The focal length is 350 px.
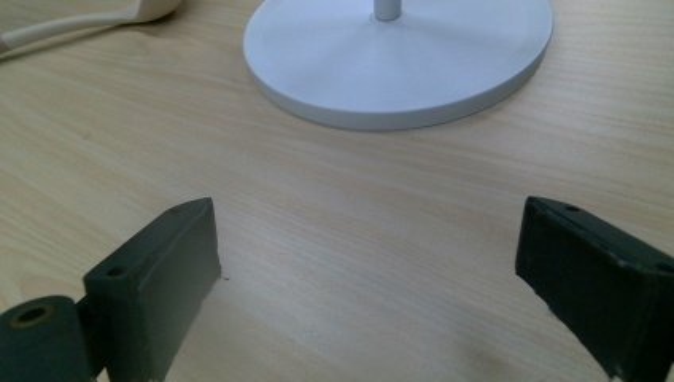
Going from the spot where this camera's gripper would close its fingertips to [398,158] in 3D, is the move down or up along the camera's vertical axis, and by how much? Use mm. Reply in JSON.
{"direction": "up", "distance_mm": 23}

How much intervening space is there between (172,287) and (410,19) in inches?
8.98

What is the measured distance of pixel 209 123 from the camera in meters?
0.21

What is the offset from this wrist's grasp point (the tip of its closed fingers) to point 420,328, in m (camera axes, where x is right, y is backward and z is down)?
(0.022, -0.013, 0.044)

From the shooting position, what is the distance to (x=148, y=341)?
6.2cm

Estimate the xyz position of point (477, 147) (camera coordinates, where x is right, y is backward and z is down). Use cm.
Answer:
(7.1, -17.3, -2.2)

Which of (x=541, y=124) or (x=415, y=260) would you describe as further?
(x=541, y=124)

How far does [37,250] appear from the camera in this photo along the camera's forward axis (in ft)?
0.56

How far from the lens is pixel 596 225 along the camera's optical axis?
0.08 metres

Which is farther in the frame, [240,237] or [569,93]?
[569,93]

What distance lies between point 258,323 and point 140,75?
0.721 feet

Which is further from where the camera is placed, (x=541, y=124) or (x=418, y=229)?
(x=541, y=124)

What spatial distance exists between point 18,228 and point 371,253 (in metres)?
0.19

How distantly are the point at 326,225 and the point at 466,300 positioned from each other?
6.5 centimetres

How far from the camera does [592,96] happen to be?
184 mm

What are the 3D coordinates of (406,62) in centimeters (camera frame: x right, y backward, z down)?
(4.2, -20.6, -7.6)

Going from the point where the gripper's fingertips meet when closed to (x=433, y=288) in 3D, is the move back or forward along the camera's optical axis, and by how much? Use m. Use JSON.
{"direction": "forward", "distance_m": 0.021}

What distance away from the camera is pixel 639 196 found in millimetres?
146

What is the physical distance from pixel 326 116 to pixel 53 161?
17.1 centimetres

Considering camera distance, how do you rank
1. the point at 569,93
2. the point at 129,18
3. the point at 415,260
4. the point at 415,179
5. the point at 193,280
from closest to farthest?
the point at 193,280 → the point at 415,260 → the point at 415,179 → the point at 569,93 → the point at 129,18

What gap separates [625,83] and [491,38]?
0.07 m

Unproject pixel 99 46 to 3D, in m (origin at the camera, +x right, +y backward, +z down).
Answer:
(-0.206, -0.297, -0.124)

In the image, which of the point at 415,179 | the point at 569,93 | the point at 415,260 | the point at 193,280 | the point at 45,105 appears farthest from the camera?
the point at 45,105

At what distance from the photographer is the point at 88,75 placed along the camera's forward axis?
27.0 cm

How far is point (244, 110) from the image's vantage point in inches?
8.51

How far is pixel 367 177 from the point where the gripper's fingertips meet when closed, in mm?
60

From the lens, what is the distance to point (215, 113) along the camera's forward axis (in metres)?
0.22
